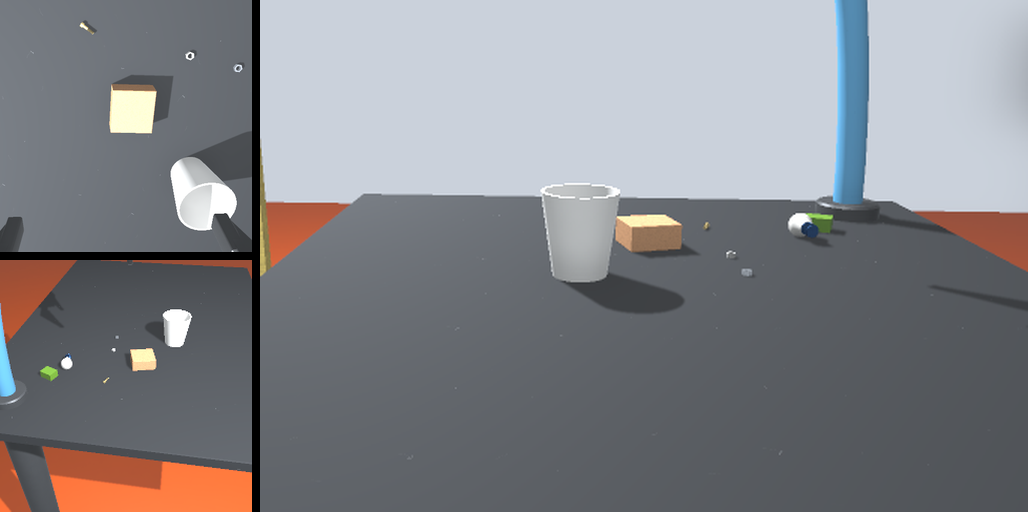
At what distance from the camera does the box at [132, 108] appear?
41.9 centimeters

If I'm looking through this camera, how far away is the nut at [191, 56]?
42.7 centimeters

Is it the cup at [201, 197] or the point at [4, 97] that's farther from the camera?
the cup at [201, 197]

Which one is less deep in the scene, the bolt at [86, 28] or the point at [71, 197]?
the bolt at [86, 28]

